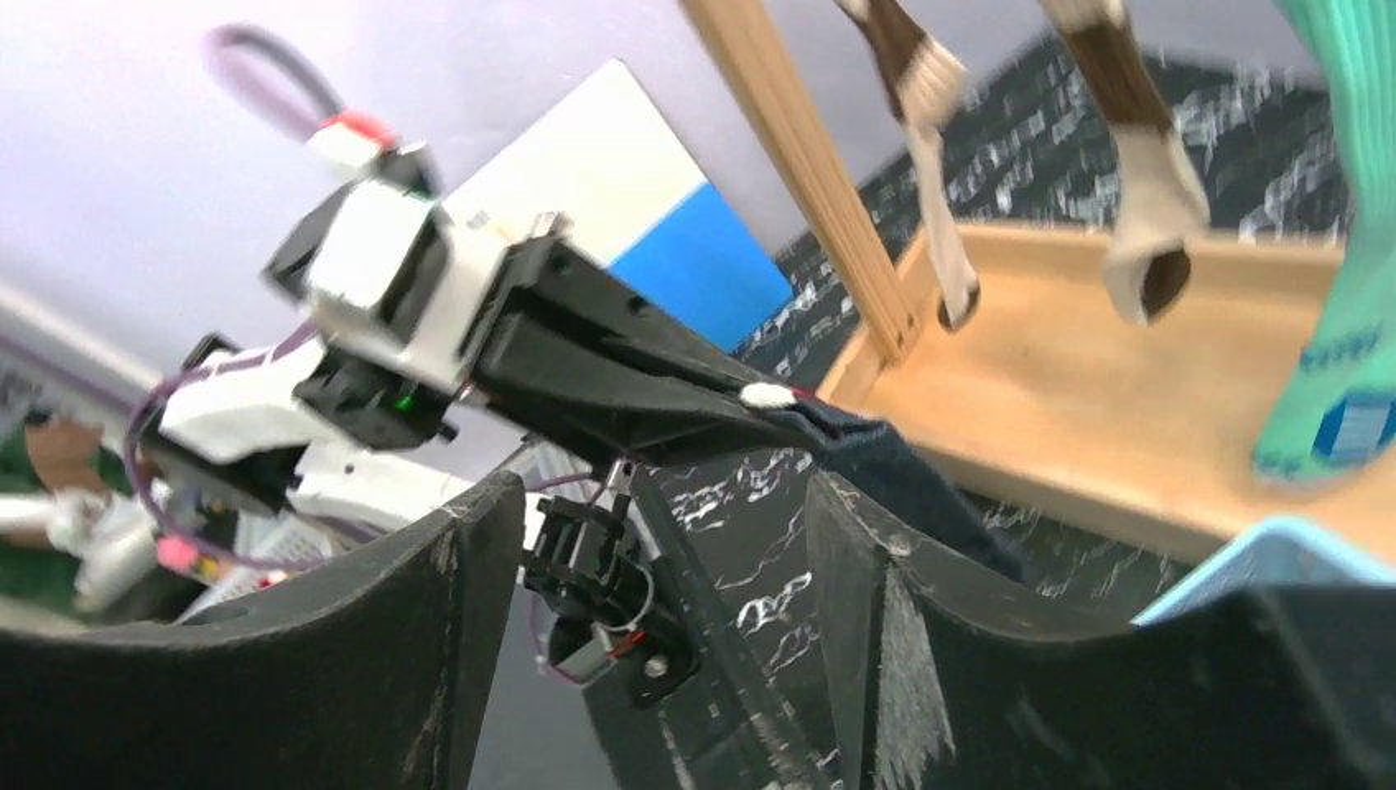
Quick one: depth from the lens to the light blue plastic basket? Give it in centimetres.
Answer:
Approximately 38.8 cm.
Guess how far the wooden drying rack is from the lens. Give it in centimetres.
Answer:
Approximately 57.5 cm.
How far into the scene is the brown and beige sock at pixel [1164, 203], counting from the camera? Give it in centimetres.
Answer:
Approximately 35.6 cm.
